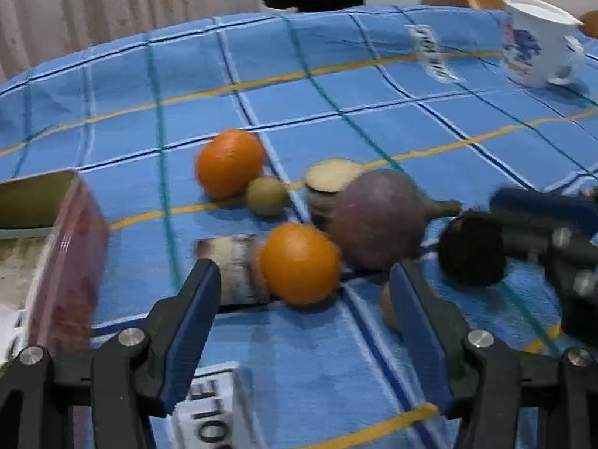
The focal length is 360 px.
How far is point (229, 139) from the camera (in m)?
0.213
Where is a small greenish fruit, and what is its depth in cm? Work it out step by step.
Pixel: (267, 196)
Edges: (249, 185), (286, 209)
Span in the image = √((286 - 249)² + (209 - 185)²) = 44 px
Physical span ≈ 2.6 cm
Depth = focal length · physical span / span in the image = 360 · 2.6 / 44 = 21.3 cm
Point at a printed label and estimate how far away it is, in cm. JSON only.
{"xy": [223, 444], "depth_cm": 10.9}
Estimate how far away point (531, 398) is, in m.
0.060
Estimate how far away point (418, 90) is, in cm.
34.8
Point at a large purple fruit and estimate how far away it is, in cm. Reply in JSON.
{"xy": [377, 219], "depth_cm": 15.3}
